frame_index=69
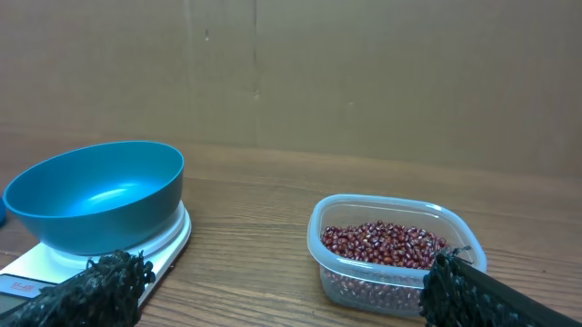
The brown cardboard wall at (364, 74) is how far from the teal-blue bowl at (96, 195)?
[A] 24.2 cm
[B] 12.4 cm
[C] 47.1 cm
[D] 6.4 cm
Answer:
C
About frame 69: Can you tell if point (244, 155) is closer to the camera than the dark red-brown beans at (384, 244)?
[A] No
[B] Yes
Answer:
A
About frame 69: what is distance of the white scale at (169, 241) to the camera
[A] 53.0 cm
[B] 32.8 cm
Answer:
B
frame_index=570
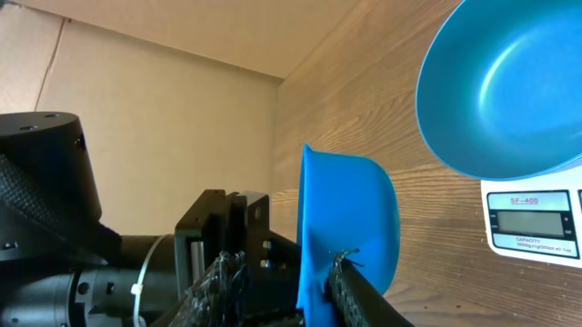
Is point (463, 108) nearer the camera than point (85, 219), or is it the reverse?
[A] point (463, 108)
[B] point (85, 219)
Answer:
B
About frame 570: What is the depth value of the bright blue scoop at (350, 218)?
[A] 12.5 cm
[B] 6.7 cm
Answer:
A
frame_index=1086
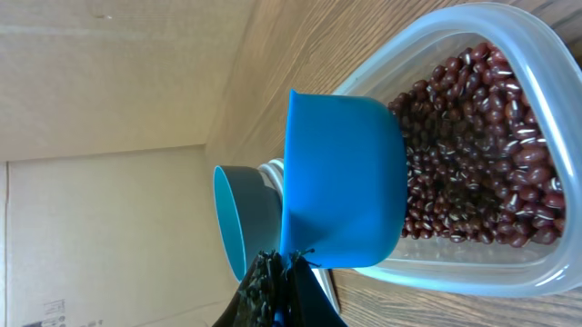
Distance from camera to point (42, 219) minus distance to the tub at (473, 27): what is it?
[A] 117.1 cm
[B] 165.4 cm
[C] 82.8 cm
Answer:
C
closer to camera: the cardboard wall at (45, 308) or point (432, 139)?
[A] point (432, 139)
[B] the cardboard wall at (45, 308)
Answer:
A
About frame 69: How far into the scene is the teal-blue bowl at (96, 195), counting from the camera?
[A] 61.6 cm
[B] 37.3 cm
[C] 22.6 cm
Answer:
B
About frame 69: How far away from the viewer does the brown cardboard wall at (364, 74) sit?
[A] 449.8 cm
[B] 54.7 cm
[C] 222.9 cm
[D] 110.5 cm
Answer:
B
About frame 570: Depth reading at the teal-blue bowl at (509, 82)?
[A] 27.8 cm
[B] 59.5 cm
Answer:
A
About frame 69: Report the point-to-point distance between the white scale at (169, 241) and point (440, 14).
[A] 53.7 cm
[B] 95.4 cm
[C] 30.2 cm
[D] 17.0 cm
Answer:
A
